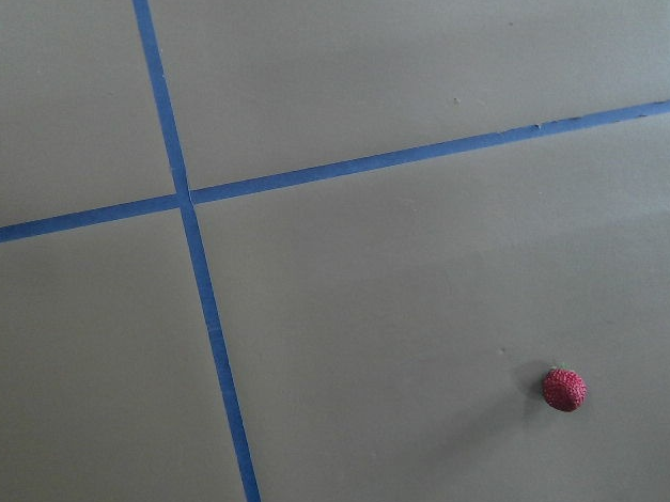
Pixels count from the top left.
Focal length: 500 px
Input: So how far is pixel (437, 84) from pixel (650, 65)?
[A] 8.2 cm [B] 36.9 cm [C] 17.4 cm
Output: [C] 17.4 cm
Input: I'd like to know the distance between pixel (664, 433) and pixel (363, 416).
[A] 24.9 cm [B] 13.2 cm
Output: [A] 24.9 cm
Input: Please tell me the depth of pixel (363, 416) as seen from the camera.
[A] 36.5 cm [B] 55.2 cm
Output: [A] 36.5 cm
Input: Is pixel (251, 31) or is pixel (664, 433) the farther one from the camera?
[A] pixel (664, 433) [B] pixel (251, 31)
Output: [A] pixel (664, 433)
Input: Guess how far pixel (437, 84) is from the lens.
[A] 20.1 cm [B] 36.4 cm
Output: [B] 36.4 cm
